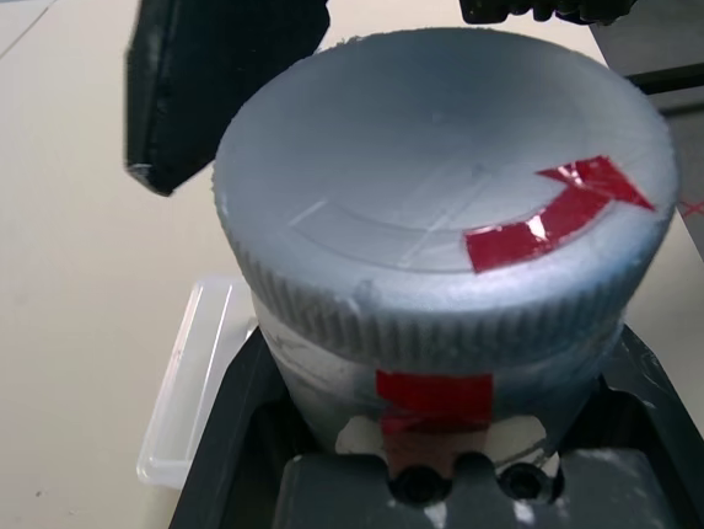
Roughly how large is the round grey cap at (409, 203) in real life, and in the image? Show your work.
Actual size ≈ 5.6 cm
Edges: (220, 217), (676, 184)
Apparent size = √((676 - 220)² + (217 - 184)²) = 457 px
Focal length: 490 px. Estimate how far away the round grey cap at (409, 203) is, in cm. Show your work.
Depth = focal length × actual size / apparent size = 490 × 5.6 / 457 = 6.0 cm
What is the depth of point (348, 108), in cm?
6.9
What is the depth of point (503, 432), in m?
0.066
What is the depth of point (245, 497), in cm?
7.1
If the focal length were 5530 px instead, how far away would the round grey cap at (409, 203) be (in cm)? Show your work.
Depth = focal length × actual size / apparent size = 5530 × 5.6 / 457 = 67.8 cm
